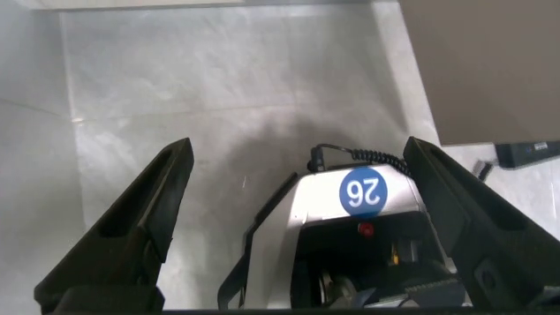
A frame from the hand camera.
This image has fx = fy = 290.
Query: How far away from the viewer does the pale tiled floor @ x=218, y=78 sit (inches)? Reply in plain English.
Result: The depth of the pale tiled floor @ x=218, y=78 is 29.1 in.
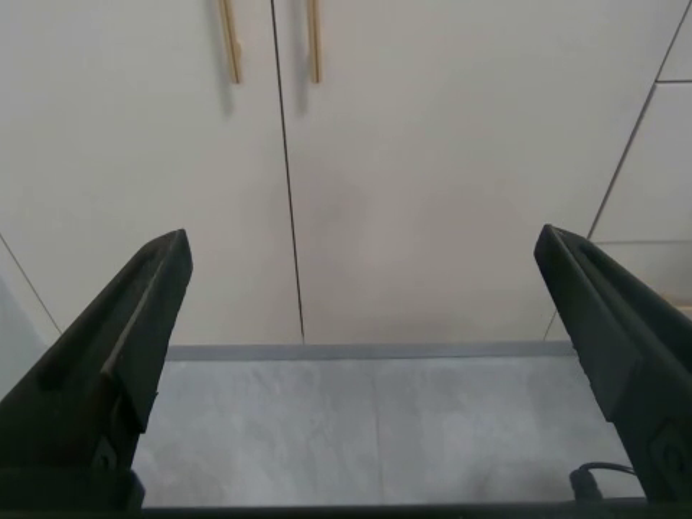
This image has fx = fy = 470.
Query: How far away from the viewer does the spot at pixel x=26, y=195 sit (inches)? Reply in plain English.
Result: The depth of the spot at pixel x=26, y=195 is 22.7 in.
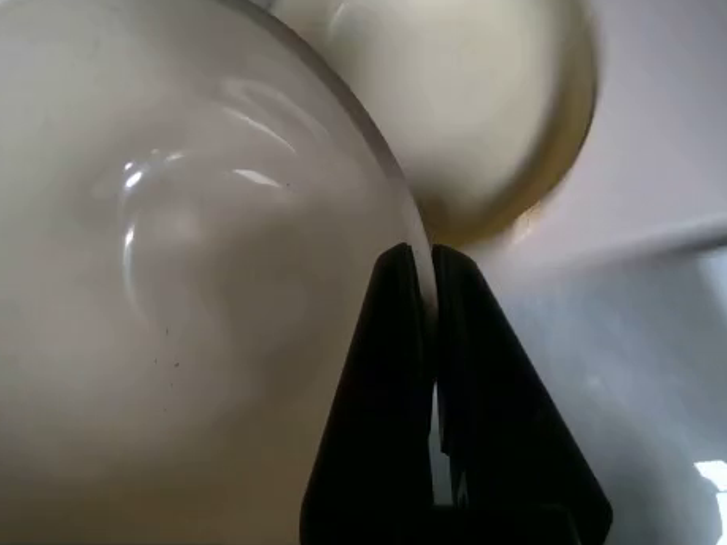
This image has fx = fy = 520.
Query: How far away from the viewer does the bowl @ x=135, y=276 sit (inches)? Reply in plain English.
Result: The depth of the bowl @ x=135, y=276 is 7.7 in.
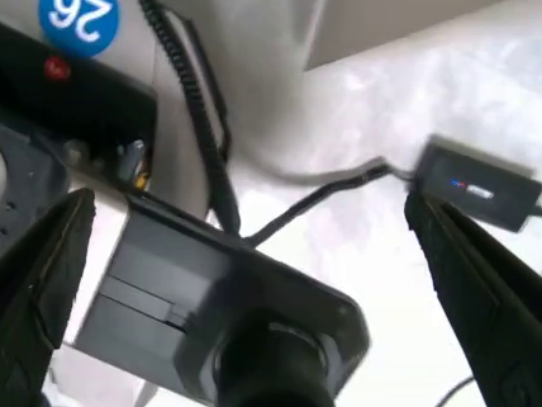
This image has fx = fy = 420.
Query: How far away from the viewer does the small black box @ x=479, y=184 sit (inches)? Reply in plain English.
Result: The depth of the small black box @ x=479, y=184 is 29.6 in.
